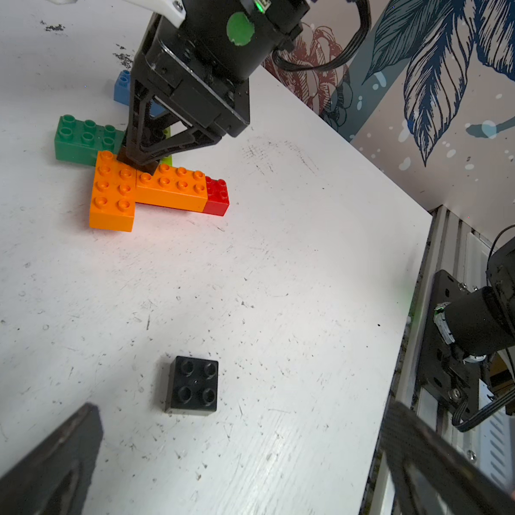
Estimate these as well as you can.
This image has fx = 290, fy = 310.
<question>To center the outer orange brick near (110, 208) on the gripper's axis, what sideways and vertical motion is required? Use millimeters.</question>
<answer>Left by 101 mm, up by 15 mm.</answer>
<question>Give me the fingertip distance to the dark green brick near (81, 138). Use millimeters.</question>
<answer>About 245 mm.</answer>
<question>Where along the depth axis is the outer orange brick near (110, 208), counting from the camera? Use millimeters.</question>
<answer>About 223 mm.</answer>
<question>can u tell if the black square is left or right of gripper</question>
<answer>Left.</answer>
<question>100 mm forward along the gripper axis — would that still leave it short of the black square? Reply YES or NO.</question>
<answer>NO.</answer>
